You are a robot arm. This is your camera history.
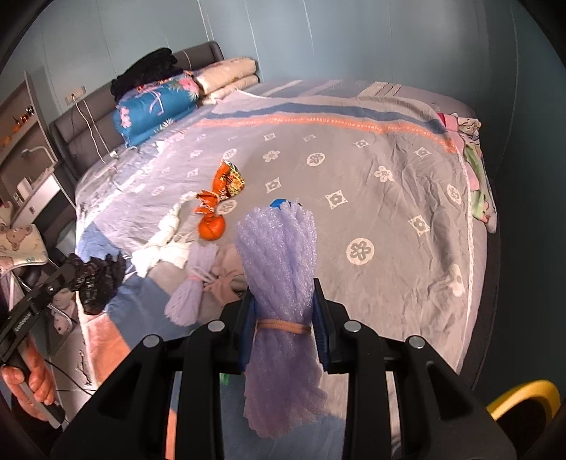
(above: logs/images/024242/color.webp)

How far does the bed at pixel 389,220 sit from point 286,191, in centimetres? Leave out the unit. 21.6
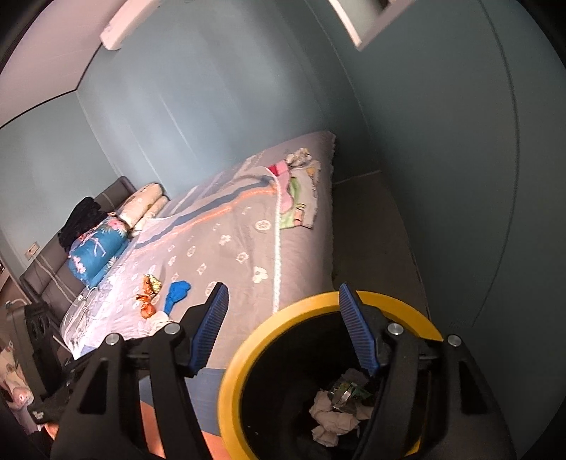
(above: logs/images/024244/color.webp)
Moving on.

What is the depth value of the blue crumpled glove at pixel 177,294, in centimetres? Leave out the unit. 56.2
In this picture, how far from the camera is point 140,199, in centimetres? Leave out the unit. 179.7
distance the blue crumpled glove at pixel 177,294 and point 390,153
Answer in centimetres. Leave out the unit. 103.9
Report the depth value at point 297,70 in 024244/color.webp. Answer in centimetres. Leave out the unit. 123.9
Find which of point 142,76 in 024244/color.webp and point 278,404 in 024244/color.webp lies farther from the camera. point 142,76 in 024244/color.webp
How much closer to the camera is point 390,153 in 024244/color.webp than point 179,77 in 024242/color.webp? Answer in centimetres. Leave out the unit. 24.4
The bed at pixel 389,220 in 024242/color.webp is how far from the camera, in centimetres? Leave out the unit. 33.8
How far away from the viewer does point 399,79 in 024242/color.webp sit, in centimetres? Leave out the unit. 103.7
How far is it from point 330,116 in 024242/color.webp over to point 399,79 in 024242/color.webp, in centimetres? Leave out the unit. 96.1
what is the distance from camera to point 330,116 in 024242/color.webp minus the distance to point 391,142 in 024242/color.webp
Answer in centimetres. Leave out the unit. 16.4
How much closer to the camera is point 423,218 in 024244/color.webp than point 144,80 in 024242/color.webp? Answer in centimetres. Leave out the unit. 39.6
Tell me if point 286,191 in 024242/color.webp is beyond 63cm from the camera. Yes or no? no
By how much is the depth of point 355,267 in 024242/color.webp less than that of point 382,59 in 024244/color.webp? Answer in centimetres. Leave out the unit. 7.2
